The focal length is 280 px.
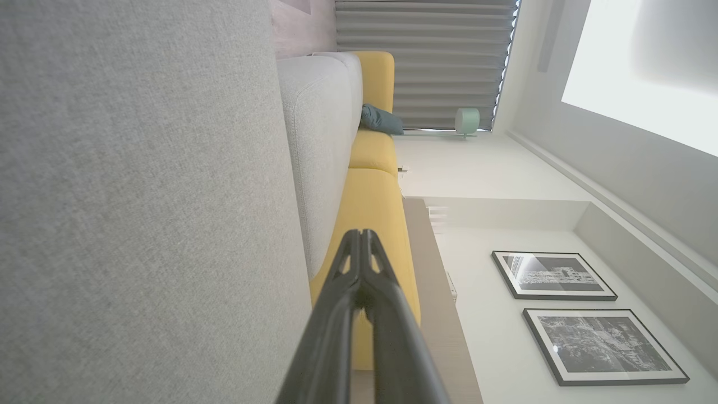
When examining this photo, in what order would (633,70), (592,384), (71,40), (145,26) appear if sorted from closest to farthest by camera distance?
(71,40) → (145,26) → (592,384) → (633,70)

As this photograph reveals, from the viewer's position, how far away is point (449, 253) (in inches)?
77.16

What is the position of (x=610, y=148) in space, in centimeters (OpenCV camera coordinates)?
(203.1, -53.0, 213.6)

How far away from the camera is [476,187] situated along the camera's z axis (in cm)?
228.4

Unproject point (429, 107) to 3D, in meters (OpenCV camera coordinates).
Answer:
(0.957, -1.445, 3.704)

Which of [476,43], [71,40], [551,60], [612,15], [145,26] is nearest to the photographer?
[71,40]

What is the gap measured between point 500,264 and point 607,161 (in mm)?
1359

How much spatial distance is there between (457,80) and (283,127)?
3757mm

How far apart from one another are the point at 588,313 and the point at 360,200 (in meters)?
1.407

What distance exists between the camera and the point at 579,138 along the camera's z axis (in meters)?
2.489

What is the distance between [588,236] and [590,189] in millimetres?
422

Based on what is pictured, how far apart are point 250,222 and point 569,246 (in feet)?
8.050

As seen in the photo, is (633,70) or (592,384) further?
(633,70)

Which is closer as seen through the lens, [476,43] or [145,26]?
[145,26]

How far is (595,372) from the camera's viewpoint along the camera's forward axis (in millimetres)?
1186

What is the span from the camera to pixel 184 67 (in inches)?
6.98

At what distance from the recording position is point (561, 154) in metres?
2.719

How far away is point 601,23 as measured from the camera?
2.329m

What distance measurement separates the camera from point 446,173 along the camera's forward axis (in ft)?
8.326

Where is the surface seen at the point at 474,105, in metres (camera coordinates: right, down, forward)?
(1.551, -1.455, 3.655)

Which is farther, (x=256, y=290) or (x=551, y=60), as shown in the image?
(x=551, y=60)

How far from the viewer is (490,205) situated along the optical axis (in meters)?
2.135

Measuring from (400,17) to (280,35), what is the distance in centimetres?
244.8
